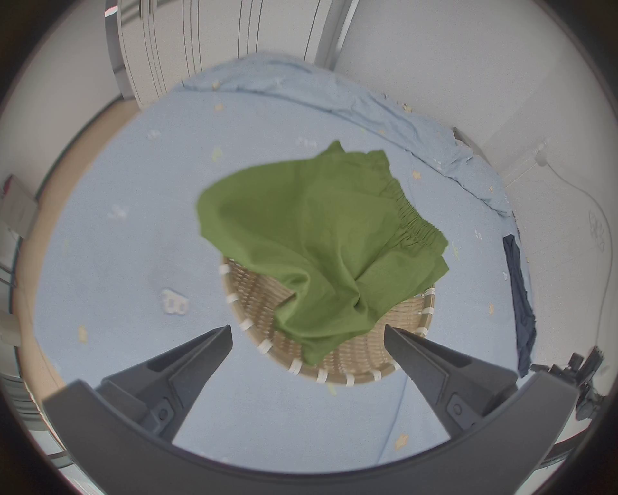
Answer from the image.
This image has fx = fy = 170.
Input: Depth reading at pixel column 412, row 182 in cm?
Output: The camera is separated from pixel column 412, row 182 by 39.2 cm.
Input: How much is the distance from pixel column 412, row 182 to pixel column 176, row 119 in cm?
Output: A string stretched from pixel column 412, row 182 to pixel column 176, row 119 would measure 68.1 cm.
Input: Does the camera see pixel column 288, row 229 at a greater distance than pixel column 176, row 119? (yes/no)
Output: No.
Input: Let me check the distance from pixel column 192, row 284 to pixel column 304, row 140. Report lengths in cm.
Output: The distance of pixel column 192, row 284 from pixel column 304, row 140 is about 37.4 cm.
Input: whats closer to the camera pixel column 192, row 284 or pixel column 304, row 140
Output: For pixel column 192, row 284 versus pixel column 304, row 140, closer to the camera is pixel column 192, row 284.
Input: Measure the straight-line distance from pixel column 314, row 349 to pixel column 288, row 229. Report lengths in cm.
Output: The distance separating pixel column 314, row 349 and pixel column 288, row 229 is roughly 11.4 cm.
